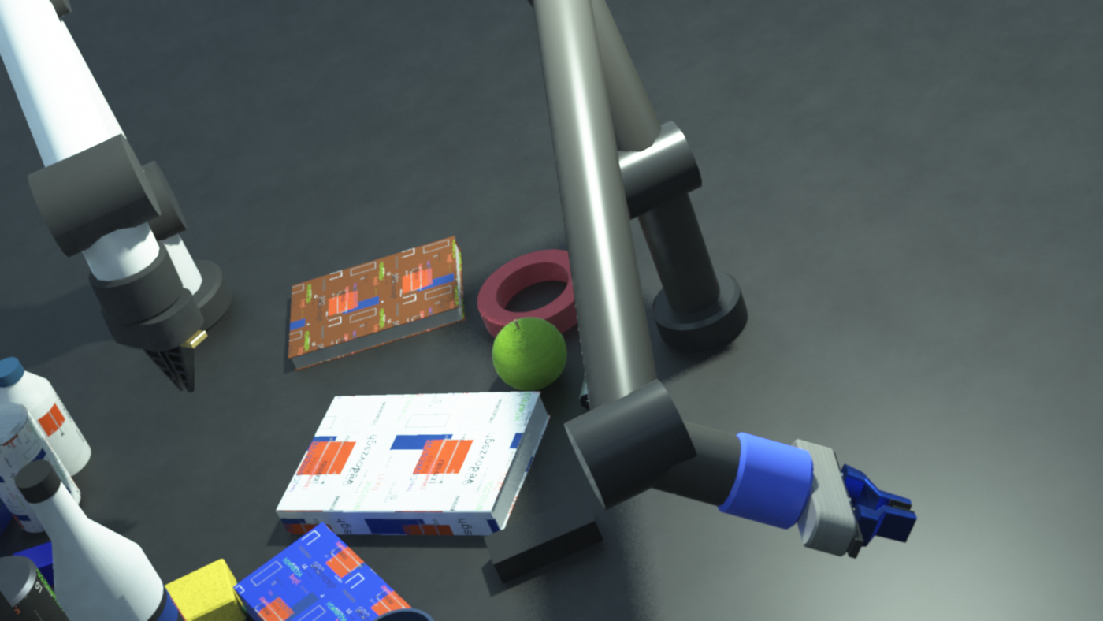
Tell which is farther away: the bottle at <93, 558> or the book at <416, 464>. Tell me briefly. the book
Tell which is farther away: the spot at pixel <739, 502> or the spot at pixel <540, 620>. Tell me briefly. the spot at pixel <540, 620>
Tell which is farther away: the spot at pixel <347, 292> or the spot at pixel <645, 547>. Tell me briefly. the spot at pixel <347, 292>
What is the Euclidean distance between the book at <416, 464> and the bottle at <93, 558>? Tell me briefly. Approximately 36 cm.
